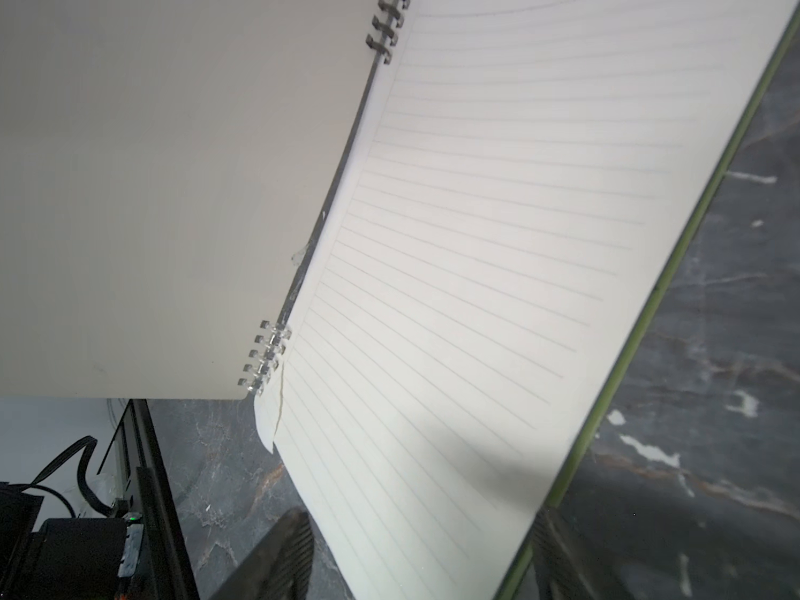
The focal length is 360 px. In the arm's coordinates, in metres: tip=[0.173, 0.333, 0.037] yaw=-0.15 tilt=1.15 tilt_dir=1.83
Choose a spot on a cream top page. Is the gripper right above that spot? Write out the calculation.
Cream top page: at (551, 119)
Where the gripper would land: (482, 529)
Error right in the image ≈ 0.053 m
Error up in the image ≈ 0.123 m
Image right, in the arm's axes = (cos(yaw), sin(yaw)) = (cos(-0.15), sin(-0.15)) = (0.989, -0.149)
Image up, in the arm's axes = (-sin(yaw), cos(yaw)) = (0.149, 0.989)
Move = error right * image right + error up * image up = 0.053 * (0.989, -0.149) + 0.123 * (0.149, 0.989) = (0.071, 0.114) m
Goal = tip + move = (0.173, 0.333) + (0.071, 0.114) = (0.244, 0.447) m
Distance to move = sqrt(0.071^2 + 0.114^2) = 0.134 m
Lined up (within 0.02 m)? 0.134 >= 0.02, so no
